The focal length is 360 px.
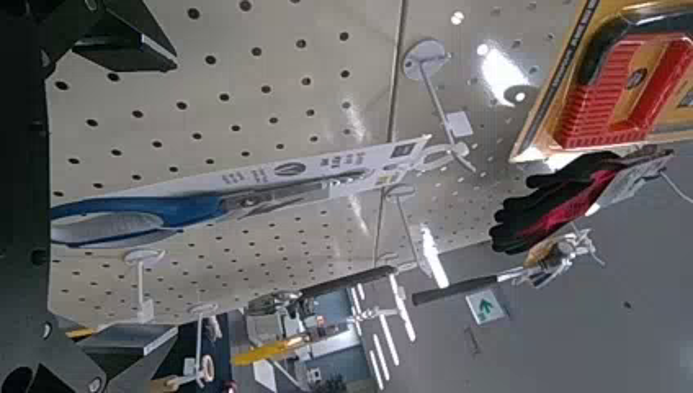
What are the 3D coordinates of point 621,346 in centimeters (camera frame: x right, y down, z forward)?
(126.9, 67.7, 163.4)

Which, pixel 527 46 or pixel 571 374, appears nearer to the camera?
pixel 527 46

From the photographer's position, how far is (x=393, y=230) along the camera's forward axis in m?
0.483

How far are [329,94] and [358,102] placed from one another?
2.7 cm

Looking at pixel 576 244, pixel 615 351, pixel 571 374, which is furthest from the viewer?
pixel 571 374

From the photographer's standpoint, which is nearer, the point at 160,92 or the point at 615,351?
the point at 160,92

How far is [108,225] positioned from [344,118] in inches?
7.11

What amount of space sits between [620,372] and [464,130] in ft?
6.750

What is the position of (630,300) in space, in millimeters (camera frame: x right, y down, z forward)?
(1255, 446, 1569)

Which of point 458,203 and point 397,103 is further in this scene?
point 458,203

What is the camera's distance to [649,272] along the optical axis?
4.823 ft

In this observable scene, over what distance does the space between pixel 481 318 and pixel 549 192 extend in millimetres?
2668

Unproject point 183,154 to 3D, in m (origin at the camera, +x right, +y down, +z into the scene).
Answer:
(-0.128, -0.036, 0.275)

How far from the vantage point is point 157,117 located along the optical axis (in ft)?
0.792

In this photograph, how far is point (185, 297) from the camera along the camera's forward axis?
46.9 centimetres

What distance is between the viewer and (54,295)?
1.250 ft

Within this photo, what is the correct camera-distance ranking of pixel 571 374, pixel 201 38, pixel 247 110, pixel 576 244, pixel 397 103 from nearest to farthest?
pixel 201 38 < pixel 247 110 < pixel 397 103 < pixel 576 244 < pixel 571 374

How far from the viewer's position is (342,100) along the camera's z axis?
0.900 ft

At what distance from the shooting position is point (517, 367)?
2508mm

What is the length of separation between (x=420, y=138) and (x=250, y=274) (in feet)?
1.154

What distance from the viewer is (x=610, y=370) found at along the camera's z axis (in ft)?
5.597

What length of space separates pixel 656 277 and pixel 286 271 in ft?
5.448

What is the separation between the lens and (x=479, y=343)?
9.822 feet
